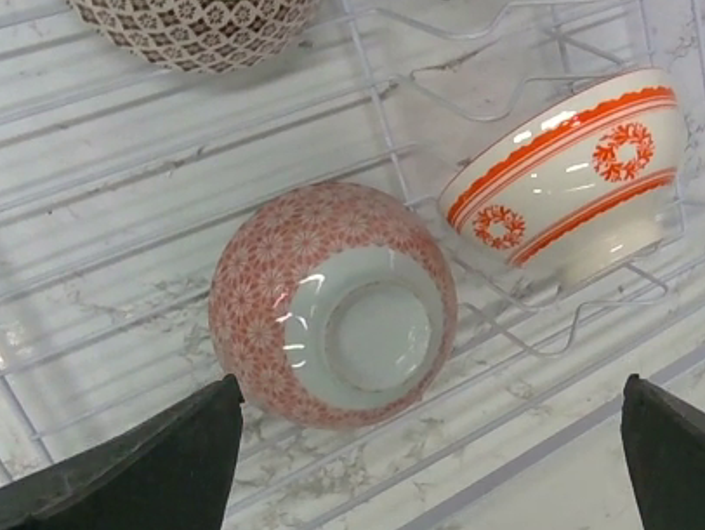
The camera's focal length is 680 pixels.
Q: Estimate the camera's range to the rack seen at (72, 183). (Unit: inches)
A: I'd estimate 10.5 in.
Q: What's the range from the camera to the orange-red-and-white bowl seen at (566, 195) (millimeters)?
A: The depth is 255 mm.
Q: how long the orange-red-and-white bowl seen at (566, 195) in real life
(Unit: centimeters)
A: About 9.6 cm, I think.
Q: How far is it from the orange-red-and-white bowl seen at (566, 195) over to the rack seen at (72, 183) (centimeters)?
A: My estimate is 19.3 cm.
